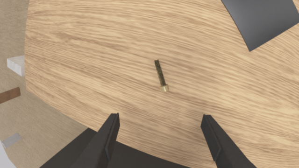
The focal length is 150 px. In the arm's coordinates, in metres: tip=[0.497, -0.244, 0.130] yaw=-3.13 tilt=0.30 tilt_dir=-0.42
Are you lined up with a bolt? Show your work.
Bolt: pixel (161, 77)
Going straight down, the gripper lands at: (176, 87)
Gap right in the image: about -0.021 m
Gap up in the image: about 0.015 m
Image right, in the arm's axes = (cos(yaw), sin(yaw)) = (cos(-3.13), sin(-3.13)) = (-1.000, -0.012)
Image up, in the arm's axes = (-sin(yaw), cos(yaw)) = (0.012, -1.000)
Move = gap right * image right + gap up * image up = -0.021 * (-1.000, -0.012) + 0.015 * (0.012, -1.000) = (0.021, -0.015) m
Target = tip + move = (0.497, -0.244) + (0.021, -0.015) = (0.518, -0.259) m
Length of the move = sqrt(0.021^2 + (-0.015)^2) = 0.026 m
Lined up (within 0.02 m)? 0.026 >= 0.02, so no
